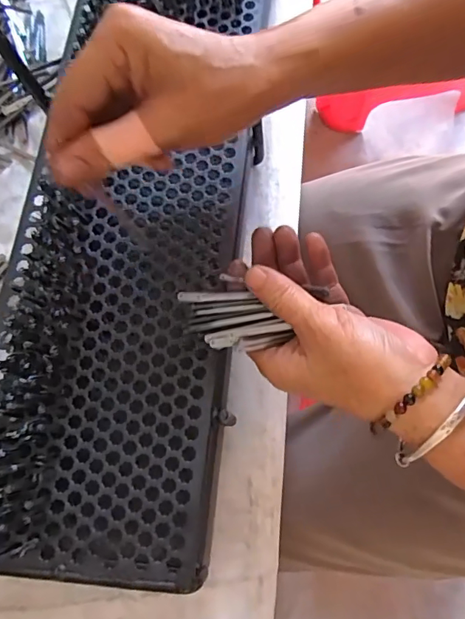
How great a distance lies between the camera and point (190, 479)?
27.7 cm

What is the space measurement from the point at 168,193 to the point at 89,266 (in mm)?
70

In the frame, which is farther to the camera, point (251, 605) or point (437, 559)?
point (437, 559)

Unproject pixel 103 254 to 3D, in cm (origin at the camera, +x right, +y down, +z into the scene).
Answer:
(-8.1, -3.6, 31.7)

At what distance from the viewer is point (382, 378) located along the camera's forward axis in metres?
0.228

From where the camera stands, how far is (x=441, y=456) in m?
0.226

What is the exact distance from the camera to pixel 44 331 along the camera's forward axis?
0.305 m

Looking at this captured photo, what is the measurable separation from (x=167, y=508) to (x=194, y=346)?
9.3cm

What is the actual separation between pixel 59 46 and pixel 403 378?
42.1 centimetres

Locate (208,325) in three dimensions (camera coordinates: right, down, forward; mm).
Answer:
(-13, 9, 287)

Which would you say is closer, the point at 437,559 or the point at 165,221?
the point at 165,221

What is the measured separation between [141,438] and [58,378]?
0.209ft

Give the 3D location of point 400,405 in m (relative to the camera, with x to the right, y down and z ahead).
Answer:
(0.082, 0.046, 0.222)

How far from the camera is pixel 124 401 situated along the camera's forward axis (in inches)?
11.55

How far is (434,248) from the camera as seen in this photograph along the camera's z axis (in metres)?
0.390

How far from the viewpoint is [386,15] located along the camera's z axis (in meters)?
0.252

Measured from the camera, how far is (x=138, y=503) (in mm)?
277

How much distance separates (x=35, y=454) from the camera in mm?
294

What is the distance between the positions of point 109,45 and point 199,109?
47 mm

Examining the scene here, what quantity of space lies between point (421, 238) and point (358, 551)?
0.263m

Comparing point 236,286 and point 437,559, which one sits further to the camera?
point 437,559
